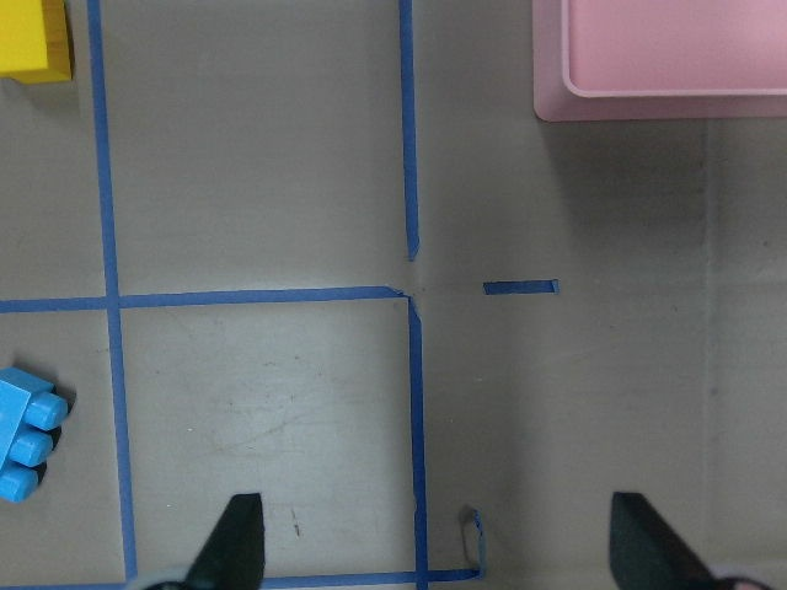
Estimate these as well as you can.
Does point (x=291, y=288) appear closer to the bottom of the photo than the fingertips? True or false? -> False.
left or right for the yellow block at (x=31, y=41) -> Left.
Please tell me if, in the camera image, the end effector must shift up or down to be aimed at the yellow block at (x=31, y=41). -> Up.
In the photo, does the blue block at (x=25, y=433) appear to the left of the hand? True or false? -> True.
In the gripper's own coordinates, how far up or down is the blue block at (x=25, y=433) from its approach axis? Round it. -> 8 centimetres down.
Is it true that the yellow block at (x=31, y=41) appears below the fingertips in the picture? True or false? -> False.
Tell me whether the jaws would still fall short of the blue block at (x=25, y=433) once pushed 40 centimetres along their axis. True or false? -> False.
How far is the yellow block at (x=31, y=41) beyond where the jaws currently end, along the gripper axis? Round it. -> 27 centimetres.
